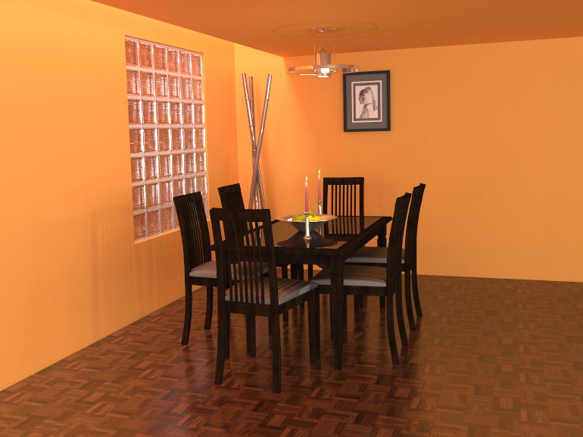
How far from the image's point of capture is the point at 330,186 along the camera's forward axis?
5352 millimetres

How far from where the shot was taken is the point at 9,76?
298 centimetres

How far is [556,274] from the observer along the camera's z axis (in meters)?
4.92

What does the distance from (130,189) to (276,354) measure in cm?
158

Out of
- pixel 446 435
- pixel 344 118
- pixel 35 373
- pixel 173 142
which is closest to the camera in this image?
pixel 446 435

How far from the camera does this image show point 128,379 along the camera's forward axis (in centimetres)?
311

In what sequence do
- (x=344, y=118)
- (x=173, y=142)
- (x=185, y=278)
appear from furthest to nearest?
(x=344, y=118) → (x=173, y=142) → (x=185, y=278)

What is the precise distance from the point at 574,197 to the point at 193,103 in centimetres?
278

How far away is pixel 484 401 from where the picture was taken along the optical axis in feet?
9.23

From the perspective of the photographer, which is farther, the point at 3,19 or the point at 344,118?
the point at 344,118

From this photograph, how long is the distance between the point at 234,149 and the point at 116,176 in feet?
5.81

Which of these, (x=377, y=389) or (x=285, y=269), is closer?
(x=377, y=389)

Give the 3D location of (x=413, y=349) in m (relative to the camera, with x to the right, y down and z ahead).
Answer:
(0.62, 0.67, 3.47)

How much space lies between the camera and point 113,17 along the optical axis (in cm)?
377

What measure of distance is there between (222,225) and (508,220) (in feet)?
7.06

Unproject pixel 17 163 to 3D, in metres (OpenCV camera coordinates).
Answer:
(-1.27, -0.26, 3.05)

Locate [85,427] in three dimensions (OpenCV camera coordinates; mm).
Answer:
(-804, 813, 2606)

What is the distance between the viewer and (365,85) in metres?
5.14

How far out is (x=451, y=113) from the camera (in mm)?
4994

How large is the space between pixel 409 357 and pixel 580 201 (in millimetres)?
2211

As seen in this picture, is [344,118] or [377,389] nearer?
[377,389]

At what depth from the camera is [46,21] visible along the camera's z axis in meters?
3.22

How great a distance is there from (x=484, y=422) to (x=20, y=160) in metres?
2.30
